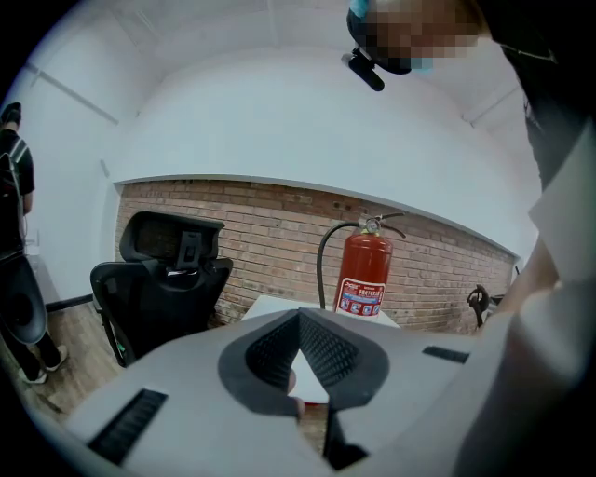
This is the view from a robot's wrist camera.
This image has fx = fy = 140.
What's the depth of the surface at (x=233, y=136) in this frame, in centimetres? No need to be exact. Close to 72 cm.
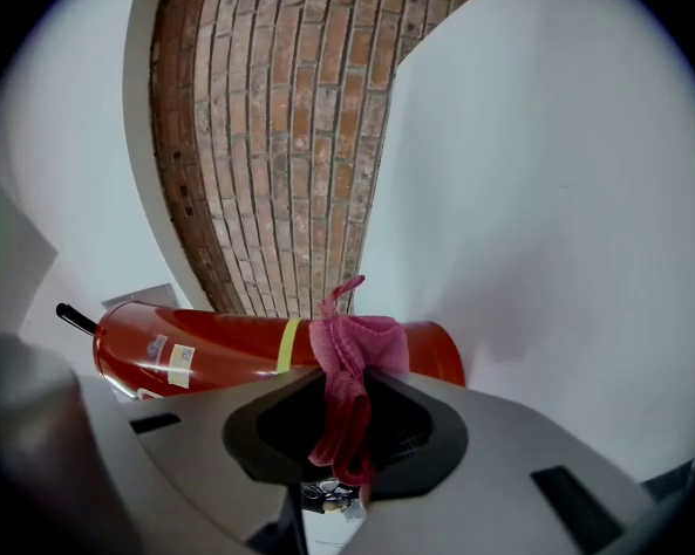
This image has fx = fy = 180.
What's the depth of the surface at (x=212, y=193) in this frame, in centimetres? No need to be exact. Close to 45 cm.
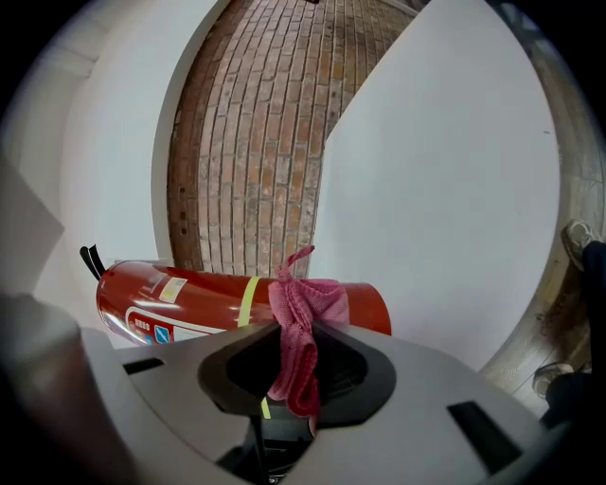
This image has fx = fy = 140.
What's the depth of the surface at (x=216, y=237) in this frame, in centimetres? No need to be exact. Close to 60 cm.
